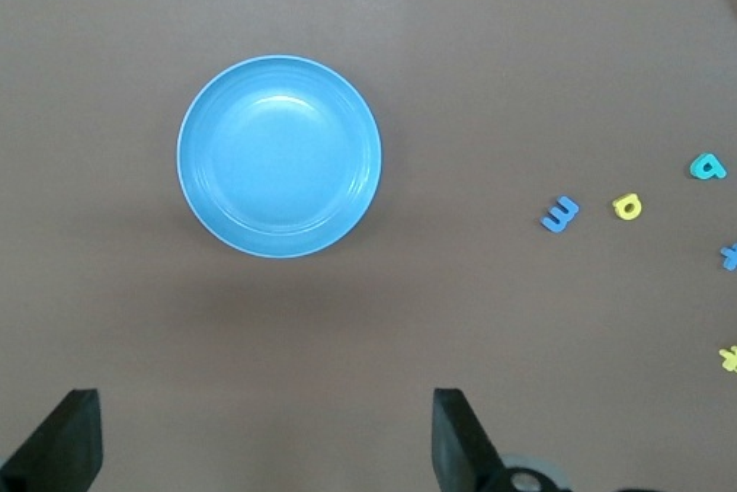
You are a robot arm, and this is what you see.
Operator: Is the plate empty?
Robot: Yes, it's empty.
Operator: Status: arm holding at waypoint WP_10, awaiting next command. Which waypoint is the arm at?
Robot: The arm is holding at waypoint WP_10.
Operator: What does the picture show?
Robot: A blue plate and several small colourful letter-shaped pieces lie on a grey-brown surface, with dark gripper fingers at the bottom edge.
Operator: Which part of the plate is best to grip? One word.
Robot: Rim
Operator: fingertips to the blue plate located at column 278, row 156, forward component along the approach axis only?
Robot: about 40.6 cm
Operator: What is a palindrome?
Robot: A palindrome is a word or phrase that reads the same forwards and backwards.
